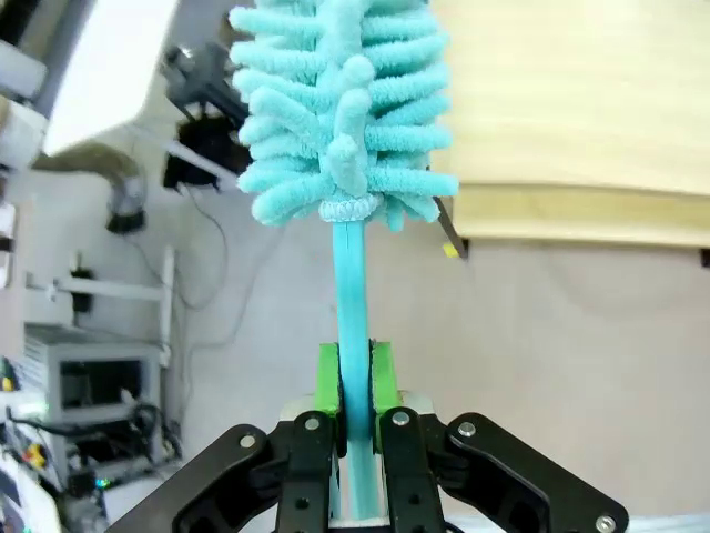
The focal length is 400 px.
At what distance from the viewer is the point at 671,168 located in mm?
209

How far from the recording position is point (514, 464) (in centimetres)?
8.7

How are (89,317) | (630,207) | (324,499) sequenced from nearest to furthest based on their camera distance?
1. (324,499)
2. (630,207)
3. (89,317)

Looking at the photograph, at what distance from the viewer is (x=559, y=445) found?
50.7cm

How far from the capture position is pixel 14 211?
109.4 cm

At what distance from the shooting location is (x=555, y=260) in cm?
54.2

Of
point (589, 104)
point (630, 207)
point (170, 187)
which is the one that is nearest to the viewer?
point (589, 104)

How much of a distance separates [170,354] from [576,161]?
2045 millimetres

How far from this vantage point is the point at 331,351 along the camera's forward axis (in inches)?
5.46

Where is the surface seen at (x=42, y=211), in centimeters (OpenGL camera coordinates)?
(-254.7, 49.5, -254.6)

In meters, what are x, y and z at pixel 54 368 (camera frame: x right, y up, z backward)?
(-1.150, -0.364, -1.204)

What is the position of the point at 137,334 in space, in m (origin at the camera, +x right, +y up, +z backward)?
(-1.202, -0.341, -1.971)

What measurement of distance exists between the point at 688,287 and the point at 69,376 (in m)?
2.41

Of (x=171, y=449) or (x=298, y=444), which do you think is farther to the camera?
(x=171, y=449)

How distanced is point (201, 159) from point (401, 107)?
4.962ft

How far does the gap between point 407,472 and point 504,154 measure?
0.23 m

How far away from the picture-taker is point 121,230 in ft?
6.87

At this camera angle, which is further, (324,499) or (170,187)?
(170,187)

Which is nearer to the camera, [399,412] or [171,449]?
[399,412]

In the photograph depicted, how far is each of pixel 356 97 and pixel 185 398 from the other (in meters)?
2.05

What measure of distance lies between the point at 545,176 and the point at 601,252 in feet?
1.21

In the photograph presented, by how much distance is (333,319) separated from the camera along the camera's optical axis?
63.41 inches

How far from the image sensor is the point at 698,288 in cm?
45.5
